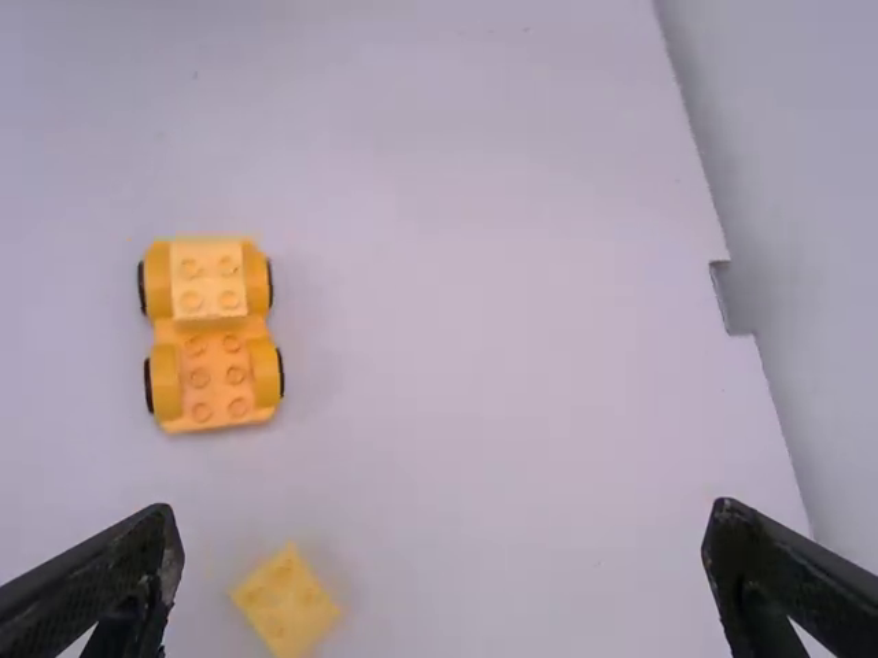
Laterally, the yellow block at 286,599 lies away from the gripper tips by 7 cm left.
Counting only the direction the gripper points, the yellow block at 286,599 is ahead of the jaw tips by 10 cm.
